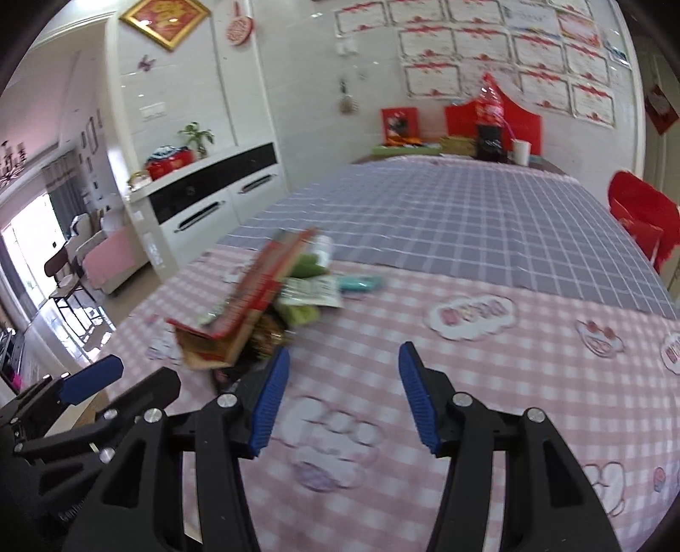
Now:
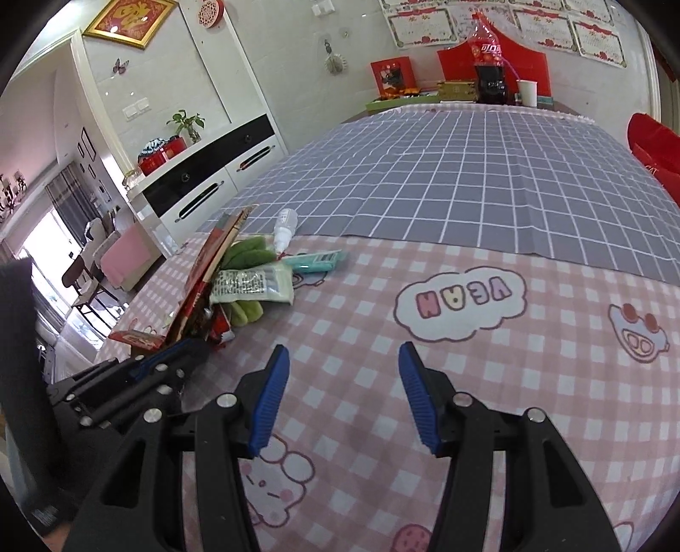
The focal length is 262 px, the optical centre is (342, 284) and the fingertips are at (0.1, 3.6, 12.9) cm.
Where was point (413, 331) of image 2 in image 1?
[440, 333]
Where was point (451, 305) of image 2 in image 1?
[465, 317]
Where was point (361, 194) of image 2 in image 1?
[383, 232]
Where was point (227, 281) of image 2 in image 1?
[290, 286]
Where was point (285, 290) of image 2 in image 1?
[339, 299]
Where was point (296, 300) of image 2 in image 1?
[343, 309]
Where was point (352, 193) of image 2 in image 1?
[374, 230]
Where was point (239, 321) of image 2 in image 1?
[295, 322]
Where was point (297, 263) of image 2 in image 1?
[343, 280]
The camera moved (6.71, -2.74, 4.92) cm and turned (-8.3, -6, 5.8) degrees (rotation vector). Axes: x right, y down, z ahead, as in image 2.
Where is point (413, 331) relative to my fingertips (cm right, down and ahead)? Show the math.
In image 1: (440, 333)
Lens distortion: too large to triangulate
Depth by eye ~ 16.2 cm
Right of the camera = (x - centre x) * depth / focal length = (413 - 342) * 16.2 / 262 = 4.4 cm
Down from the camera = (y - centre y) * depth / focal length = (331 - 284) * 16.2 / 262 = 2.9 cm
Offset = (right, down, depth) - fingertips = (4.4, 2.9, 16.2) - (0.1, 3.6, 12.9) = (4.3, -0.7, 3.3) cm
Between the fingers? no
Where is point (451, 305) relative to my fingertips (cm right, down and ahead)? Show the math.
In image 1: (465, 317)
Lens distortion: too large to triangulate
Depth by eye ~ 16.6 cm
Right of the camera ~ 7.3 cm
Down from the camera ~ 1.4 cm
Offset = (right, down, depth) - fingertips = (7.3, 1.4, 16.6) - (0.1, 3.6, 12.9) = (7.2, -2.2, 3.7) cm
Between the fingers? no
